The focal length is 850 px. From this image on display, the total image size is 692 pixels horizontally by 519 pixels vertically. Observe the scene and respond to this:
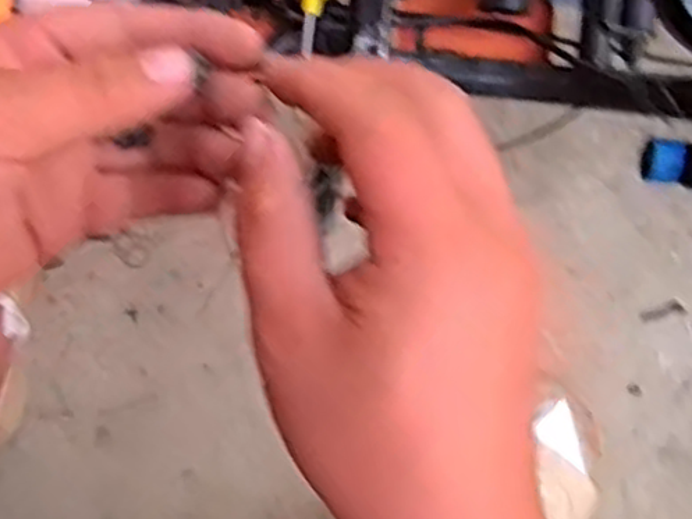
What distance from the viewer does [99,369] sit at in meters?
0.828

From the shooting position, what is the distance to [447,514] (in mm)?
223

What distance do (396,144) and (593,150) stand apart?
709 millimetres

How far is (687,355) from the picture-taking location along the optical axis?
85.5 cm

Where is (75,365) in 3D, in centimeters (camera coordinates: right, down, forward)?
(-26.0, 10.0, 82.6)

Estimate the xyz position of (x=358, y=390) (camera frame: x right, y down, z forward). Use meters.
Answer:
(0.003, 0.031, 0.217)

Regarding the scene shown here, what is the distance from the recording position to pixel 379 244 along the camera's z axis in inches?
8.67

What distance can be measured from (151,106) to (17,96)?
0.127 ft

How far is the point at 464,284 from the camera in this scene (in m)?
0.216

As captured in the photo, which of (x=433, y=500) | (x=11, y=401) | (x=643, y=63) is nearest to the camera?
(x=433, y=500)

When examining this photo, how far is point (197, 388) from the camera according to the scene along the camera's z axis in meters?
0.827

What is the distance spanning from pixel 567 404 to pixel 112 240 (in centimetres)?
45.7

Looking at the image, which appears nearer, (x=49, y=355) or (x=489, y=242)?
(x=489, y=242)

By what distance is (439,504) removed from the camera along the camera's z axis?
221mm

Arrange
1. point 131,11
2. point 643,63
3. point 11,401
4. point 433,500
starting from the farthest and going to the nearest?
point 11,401, point 643,63, point 131,11, point 433,500

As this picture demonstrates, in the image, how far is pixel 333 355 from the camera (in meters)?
0.220

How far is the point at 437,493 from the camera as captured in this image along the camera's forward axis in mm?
221

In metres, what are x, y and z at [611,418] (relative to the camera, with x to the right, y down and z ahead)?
(0.253, 0.148, 0.863)

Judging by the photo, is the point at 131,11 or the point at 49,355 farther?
the point at 49,355

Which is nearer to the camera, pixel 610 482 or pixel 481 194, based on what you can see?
pixel 481 194

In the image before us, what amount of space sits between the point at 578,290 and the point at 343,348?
0.713 meters

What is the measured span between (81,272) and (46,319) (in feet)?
0.180

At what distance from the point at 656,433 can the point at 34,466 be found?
1.922 ft
